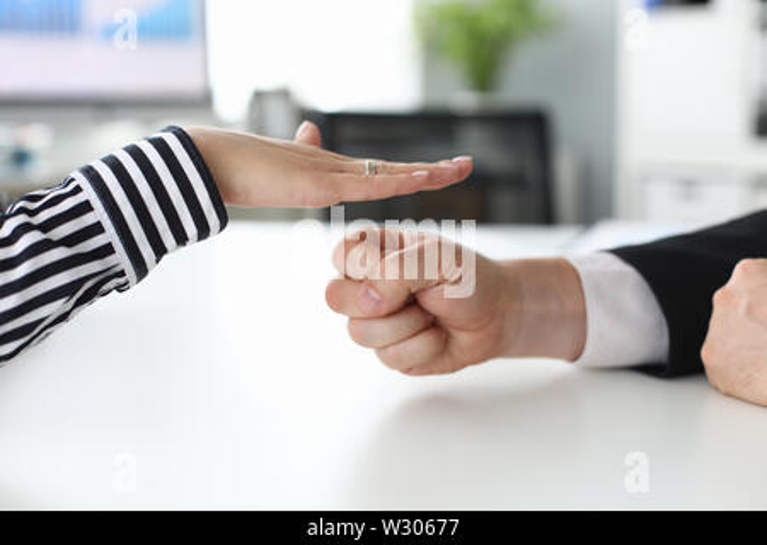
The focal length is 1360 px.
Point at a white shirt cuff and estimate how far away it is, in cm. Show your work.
Location: (619, 315)
Endpoints: (597, 254), (638, 365)
Size in pixels = √((638 - 597)² + (365 - 254)²) = 118 px
Actual size ≈ 8.2 cm
Distance from the camera = focal length × actual size / size in pixels = 1360 × 8.2 / 118 = 94.5 cm
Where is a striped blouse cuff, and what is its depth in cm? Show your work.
Location: (154, 200)
Endpoints: (115, 249), (196, 149)
Size in pixels = √((196 - 115)² + (249 - 149)²) = 129 px
Actual size ≈ 7.8 cm
Distance from the camera = focal length × actual size / size in pixels = 1360 × 7.8 / 129 = 82.2 cm
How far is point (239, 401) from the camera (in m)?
0.866
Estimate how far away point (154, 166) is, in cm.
82.6
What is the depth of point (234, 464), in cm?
76.6
